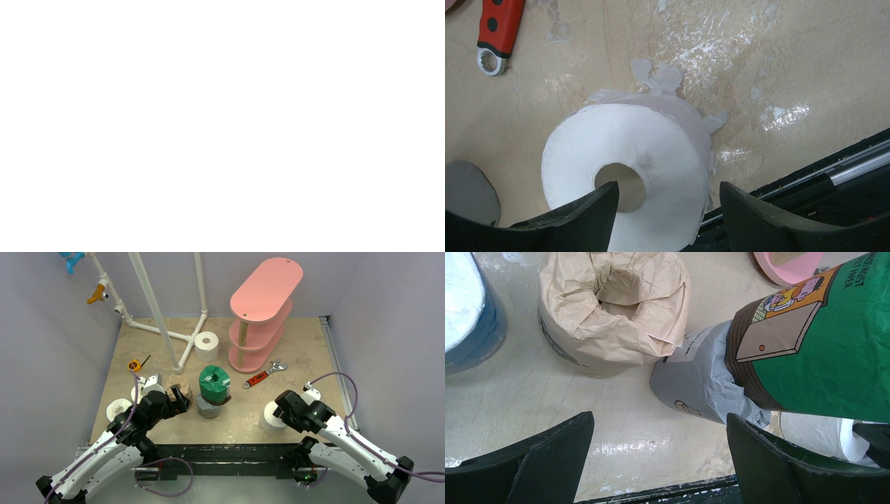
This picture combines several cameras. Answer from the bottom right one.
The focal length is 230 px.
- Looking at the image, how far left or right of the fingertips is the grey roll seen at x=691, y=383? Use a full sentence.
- Measured left/right from the fingertips, the grey roll seen at x=691, y=383 sits 2.8 centimeters to the right.
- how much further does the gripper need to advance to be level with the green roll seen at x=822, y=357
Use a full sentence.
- Along where the gripper points, the separation between its tips and the green roll seen at x=822, y=357 is 2.1 centimeters.
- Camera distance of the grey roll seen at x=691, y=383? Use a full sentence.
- Relative to the camera, the grey roll seen at x=691, y=383 sits at a depth of 22.1 centimeters.
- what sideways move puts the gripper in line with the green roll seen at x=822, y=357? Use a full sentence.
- In the left-right direction, the green roll seen at x=822, y=357 is displaced from the claw by 10.0 centimeters to the right.
